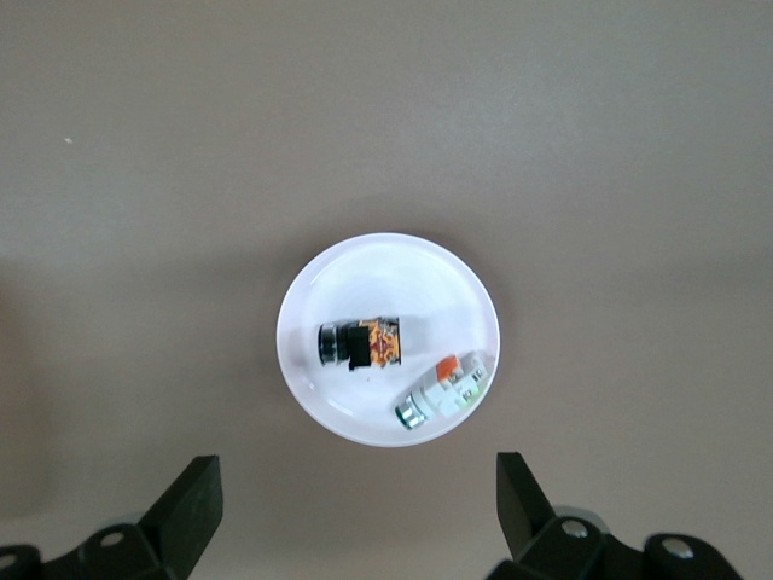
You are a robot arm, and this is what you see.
Q: Distance of the plate seen at <375, 274> from the gripper fingertips (centimeters)?
A: 23.7 centimetres
